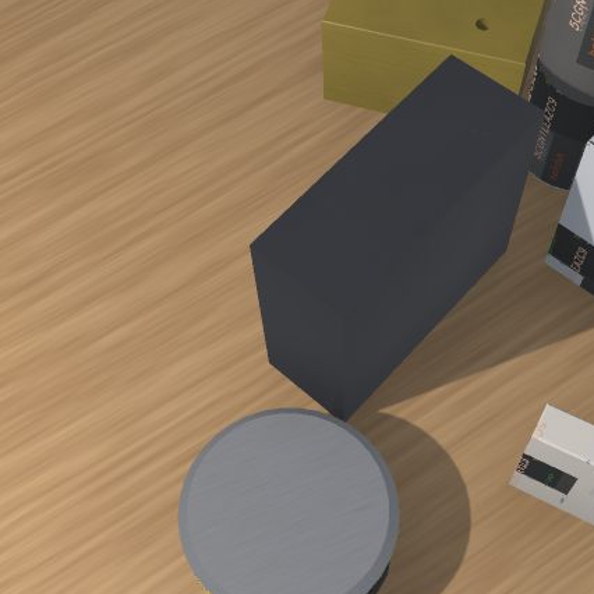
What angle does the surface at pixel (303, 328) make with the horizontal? 90 degrees
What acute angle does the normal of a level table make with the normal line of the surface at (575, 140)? 90 degrees
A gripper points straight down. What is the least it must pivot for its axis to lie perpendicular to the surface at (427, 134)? 0 degrees
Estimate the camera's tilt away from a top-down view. 29 degrees
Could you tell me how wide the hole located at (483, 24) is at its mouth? 0.7 cm
